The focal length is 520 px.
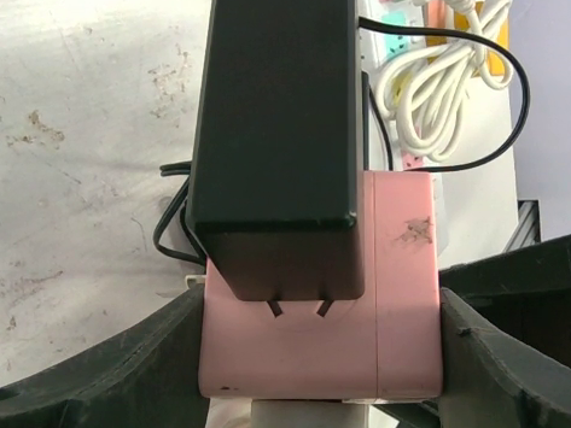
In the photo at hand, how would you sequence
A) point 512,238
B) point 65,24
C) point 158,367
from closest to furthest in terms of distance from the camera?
point 158,367, point 65,24, point 512,238

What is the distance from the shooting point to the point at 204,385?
12.7cm

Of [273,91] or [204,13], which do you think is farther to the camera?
[204,13]

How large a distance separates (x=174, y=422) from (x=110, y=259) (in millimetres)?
141

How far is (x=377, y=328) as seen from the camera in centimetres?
12.4

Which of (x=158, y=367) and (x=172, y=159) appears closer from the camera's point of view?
(x=158, y=367)

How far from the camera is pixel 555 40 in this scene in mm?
662

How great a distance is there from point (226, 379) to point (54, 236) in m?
0.126

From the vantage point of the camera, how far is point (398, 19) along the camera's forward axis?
1.195 ft

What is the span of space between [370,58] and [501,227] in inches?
16.21

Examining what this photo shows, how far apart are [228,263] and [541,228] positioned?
31.98 inches

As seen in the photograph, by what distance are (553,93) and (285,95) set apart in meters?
0.717

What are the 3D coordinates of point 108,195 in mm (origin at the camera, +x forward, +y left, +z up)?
(237, 76, 8)

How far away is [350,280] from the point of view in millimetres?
112

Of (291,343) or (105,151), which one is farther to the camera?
(105,151)

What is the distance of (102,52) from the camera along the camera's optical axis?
9.11 inches

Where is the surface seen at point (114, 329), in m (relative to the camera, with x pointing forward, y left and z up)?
(0.242, 0.076, -0.052)

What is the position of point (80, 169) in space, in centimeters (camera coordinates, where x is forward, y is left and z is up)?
(22.7, 8.4, 1.8)

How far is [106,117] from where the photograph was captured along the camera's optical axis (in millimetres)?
235

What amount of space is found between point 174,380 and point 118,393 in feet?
0.086

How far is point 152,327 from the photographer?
11.2cm

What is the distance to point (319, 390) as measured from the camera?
0.405ft

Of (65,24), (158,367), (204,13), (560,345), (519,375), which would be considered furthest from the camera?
(204,13)
